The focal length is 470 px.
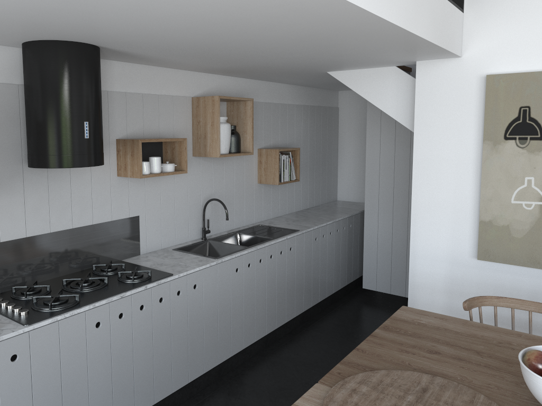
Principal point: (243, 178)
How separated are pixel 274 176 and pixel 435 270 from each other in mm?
1712

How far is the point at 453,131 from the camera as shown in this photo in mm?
3209

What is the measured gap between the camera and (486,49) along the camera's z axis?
305 cm

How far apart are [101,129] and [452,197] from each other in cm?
237

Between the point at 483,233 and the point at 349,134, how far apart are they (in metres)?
2.95

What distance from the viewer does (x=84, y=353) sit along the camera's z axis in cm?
248

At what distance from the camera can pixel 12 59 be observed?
2.66 meters

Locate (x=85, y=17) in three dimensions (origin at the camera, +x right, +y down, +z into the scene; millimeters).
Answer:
(-669, -675, 1968)

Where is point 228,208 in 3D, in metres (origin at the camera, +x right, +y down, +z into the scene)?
(-0.14, 0.28, 4.29)

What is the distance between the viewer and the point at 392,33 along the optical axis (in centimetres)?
233

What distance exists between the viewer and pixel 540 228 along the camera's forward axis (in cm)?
290

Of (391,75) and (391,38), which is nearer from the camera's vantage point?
(391,38)

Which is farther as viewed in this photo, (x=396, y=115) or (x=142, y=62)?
(x=396, y=115)

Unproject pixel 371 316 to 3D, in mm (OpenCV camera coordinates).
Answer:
(1240, 1346, 4540)

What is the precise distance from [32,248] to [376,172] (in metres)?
3.35

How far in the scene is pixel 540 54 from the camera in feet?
9.41

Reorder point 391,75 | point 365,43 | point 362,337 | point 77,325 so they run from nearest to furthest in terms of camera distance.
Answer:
point 77,325 → point 365,43 → point 391,75 → point 362,337

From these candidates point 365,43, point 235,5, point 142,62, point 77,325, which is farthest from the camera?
point 142,62

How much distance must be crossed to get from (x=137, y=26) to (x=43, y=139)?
85 cm

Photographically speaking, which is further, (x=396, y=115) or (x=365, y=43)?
(x=396, y=115)

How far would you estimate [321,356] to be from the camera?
3747 millimetres

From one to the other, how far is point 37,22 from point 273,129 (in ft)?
9.81

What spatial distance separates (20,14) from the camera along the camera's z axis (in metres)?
1.91
